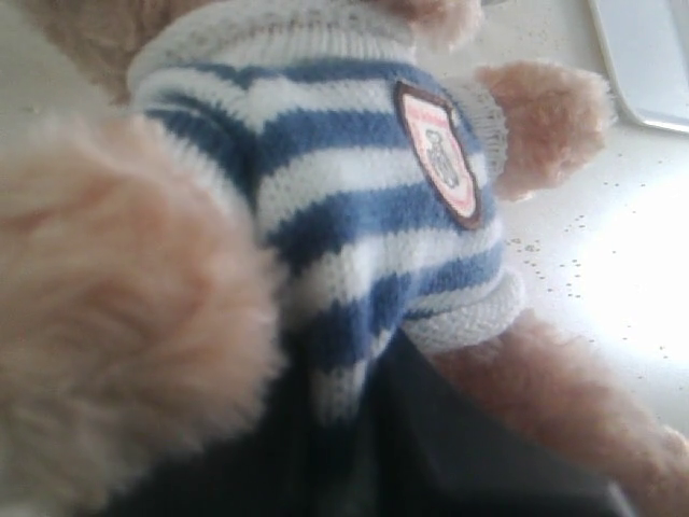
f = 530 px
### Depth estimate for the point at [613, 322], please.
340 mm from the camera.

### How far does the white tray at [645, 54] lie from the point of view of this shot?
Close to 456 mm.

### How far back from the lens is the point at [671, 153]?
The camera is 436 mm from the point at [671, 153].

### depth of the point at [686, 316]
I'd estimate 388 mm.

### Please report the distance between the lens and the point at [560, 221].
Looks like 336 mm.

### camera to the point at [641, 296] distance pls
I'd estimate 363 mm.

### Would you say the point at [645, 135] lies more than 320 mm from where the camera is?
yes

